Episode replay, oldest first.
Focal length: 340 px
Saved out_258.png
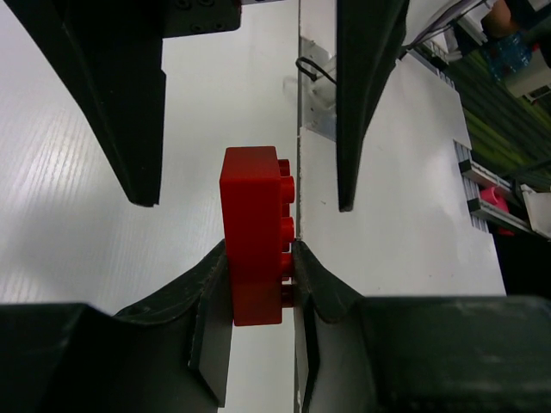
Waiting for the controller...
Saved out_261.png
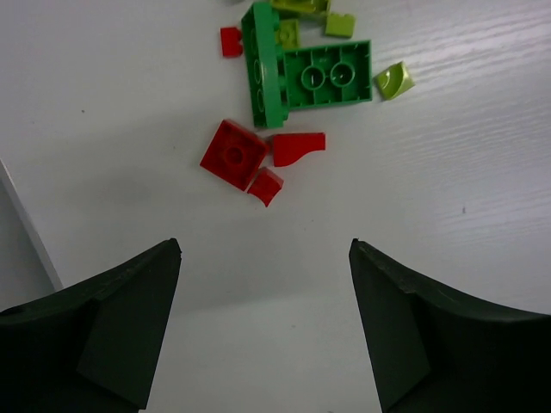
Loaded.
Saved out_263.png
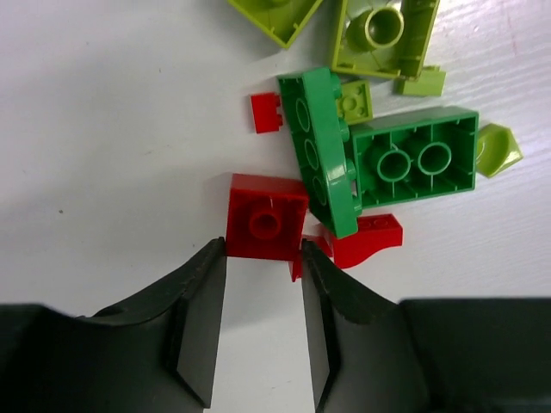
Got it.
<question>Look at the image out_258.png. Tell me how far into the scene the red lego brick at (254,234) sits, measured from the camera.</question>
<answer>Approximately 4.5in</answer>
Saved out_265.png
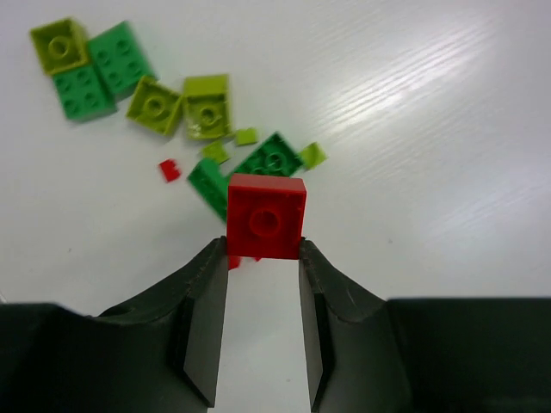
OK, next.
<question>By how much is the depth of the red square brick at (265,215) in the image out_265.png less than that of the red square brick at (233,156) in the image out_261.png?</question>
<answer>2.8in</answer>
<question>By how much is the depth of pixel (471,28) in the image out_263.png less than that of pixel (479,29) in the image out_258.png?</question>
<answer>44.0in</answer>
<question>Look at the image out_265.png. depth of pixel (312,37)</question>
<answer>Approximately 9.9in</answer>
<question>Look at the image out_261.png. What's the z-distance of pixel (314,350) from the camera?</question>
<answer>Approximately 10.3in</answer>
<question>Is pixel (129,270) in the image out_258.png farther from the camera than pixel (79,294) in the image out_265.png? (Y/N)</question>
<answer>Y</answer>
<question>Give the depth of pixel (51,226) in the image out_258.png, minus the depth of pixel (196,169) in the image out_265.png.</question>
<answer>2.1in</answer>
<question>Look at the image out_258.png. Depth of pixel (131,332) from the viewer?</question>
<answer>Approximately 1.7in</answer>
